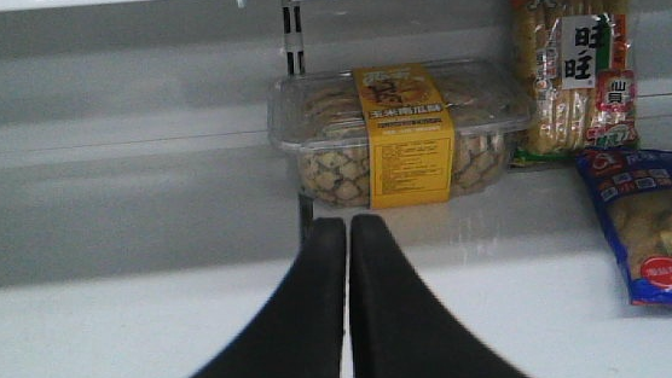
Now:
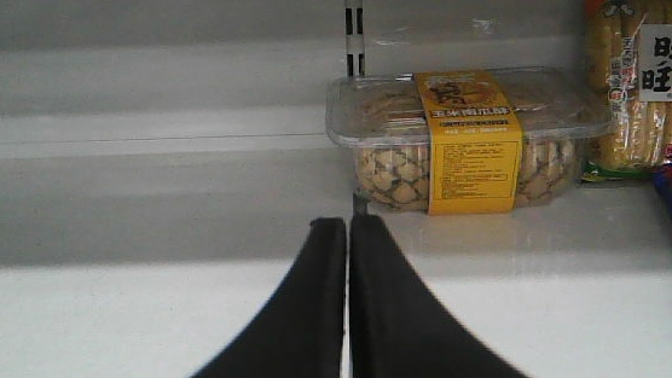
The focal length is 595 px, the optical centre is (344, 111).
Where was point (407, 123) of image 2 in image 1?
[347, 125]
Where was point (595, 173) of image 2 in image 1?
[523, 158]
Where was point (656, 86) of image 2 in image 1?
[578, 74]
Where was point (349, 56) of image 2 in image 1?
[289, 53]
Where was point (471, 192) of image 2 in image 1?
[410, 186]
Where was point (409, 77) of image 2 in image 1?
[348, 74]
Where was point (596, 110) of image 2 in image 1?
[522, 102]
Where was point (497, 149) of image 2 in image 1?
[431, 146]
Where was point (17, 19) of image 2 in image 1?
out of view
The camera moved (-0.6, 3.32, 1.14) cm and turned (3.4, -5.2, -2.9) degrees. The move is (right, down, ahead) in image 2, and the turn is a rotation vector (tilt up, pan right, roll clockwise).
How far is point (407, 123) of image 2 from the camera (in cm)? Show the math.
Match in image 1: (347, 125)
Lens distortion: small
Without the rotation = (347, 125) rotated by (-3.4, 5.2, 2.9) degrees = (400, 162)
Shift in y = 162 − 123 = 39 px
Pixels from centre = 162 − 111 = 51 px
Depth = (focal length × move down − pixels from centre × move ahead) / shift = (595 × 3.32 − 51 × 1.14) / 39 = (1975.4 − 58.14) / 39 = 1917.26 / 39 = 49.2 cm
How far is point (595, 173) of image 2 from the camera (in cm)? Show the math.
Match in image 1: (523, 158)
Lens distortion: small
Without the rotation = (523, 158) rotated by (-3.4, 5.2, 2.9) degrees = (582, 207)
Shift in y = 207 − 173 = 34 px
Pixels from centre = 207 − 111 = 96 px
Depth = (focal length × move down − pixels from centre × move ahead) / shift = (595 × 3.32 − 96 × 1.14) / 34 = (1975.4 − 109.44) / 34 = 1865.96 / 34 = 54.9 cm
